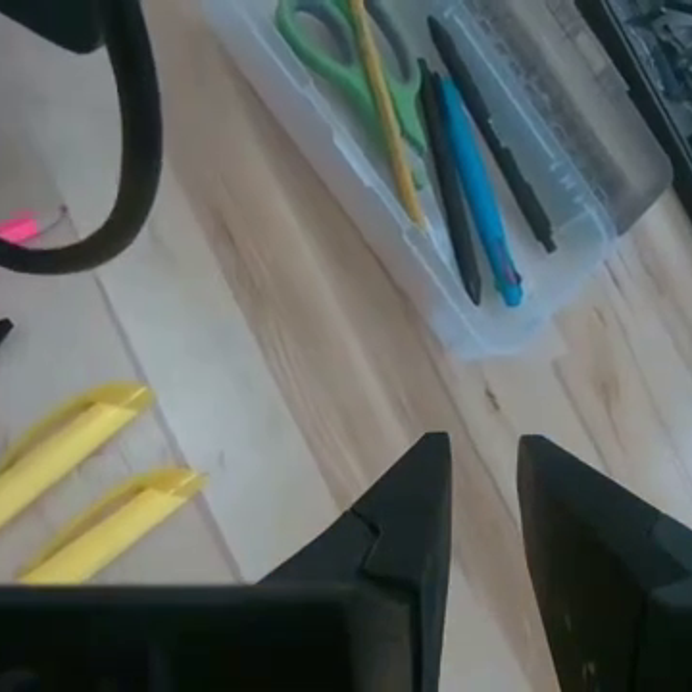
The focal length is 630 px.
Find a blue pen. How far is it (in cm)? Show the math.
Location: (473, 173)
Endpoints: (444, 79), (514, 307)
Size in pixels = √((514 - 444)² + (307 - 79)²) = 239 px
Real size ≈ 13.2 cm
Distance = focal length · real size / size in pixels = 630 · 13.2 / 239 = 34.8 cm
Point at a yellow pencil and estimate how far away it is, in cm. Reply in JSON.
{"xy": [371, 58], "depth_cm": 30.7}
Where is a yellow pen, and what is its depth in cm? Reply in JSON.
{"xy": [141, 502], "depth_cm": 19.1}
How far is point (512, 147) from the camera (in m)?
0.35
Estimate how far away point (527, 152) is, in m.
0.35
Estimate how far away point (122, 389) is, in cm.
20.3
